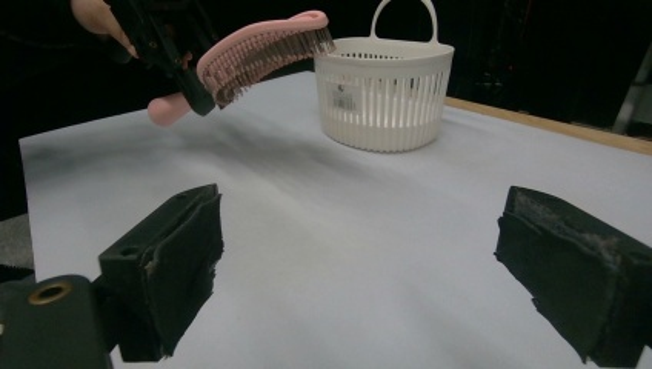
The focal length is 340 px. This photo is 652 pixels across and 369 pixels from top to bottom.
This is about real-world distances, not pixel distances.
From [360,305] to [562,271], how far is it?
0.14 m

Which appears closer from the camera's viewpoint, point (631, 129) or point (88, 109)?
point (88, 109)

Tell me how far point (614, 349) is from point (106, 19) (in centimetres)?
38.6

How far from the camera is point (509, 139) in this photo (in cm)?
39.0

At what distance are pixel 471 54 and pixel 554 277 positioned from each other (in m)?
1.62

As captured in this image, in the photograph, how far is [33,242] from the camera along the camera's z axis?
267mm

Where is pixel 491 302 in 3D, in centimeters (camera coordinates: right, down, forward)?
(9.9, 7.0, 19.8)

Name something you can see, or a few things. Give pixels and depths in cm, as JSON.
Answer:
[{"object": "brush", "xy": [259, 46], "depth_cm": 24.4}, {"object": "basket", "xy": [385, 88], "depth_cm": 32.8}]

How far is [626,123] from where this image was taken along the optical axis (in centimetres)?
138.1

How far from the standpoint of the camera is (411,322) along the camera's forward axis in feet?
0.62

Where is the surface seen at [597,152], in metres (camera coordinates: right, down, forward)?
(0.288, -0.033, 0.351)

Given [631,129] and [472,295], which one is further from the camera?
[631,129]

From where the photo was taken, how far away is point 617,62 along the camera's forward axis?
1.34 meters

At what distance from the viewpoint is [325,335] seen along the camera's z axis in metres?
0.18

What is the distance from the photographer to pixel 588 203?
0.28 meters

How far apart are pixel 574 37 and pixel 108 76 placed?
6.260 ft

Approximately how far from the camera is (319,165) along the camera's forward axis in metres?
0.35

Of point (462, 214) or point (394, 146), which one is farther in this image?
point (394, 146)
